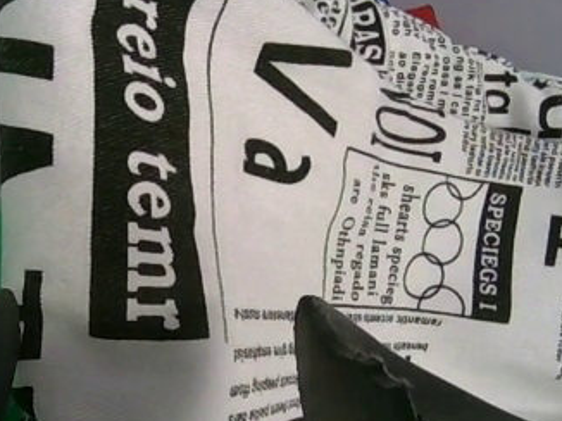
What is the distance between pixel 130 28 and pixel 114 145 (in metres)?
0.030

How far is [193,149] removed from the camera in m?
0.175

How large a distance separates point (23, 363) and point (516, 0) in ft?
1.115

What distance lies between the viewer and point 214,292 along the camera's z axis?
0.170 metres

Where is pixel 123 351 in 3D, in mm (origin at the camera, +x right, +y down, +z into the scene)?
(-36, 32, 148)

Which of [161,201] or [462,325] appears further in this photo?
[462,325]

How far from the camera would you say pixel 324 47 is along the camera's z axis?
21.8 cm

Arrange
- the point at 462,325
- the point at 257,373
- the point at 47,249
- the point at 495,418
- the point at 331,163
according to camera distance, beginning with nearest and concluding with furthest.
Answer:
the point at 495,418 → the point at 47,249 → the point at 257,373 → the point at 331,163 → the point at 462,325

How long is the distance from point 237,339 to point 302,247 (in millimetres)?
53

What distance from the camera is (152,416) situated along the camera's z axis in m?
0.150

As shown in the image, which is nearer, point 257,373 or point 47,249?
point 47,249

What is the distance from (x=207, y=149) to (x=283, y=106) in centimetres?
3.8

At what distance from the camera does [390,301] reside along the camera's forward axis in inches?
10.46

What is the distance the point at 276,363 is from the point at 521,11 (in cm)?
27.3

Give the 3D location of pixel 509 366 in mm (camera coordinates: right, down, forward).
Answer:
(91, 63, 285)

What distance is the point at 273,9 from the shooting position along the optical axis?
197mm

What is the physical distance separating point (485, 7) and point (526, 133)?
0.396 feet

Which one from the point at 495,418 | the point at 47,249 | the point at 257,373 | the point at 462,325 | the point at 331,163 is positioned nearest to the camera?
the point at 495,418

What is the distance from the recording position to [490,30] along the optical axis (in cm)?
39.5

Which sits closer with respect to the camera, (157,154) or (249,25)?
(157,154)

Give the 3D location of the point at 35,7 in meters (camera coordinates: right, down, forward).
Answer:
(-0.056, -0.046, 0.149)

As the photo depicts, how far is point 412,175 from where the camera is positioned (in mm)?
265

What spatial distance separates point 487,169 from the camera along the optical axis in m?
0.285
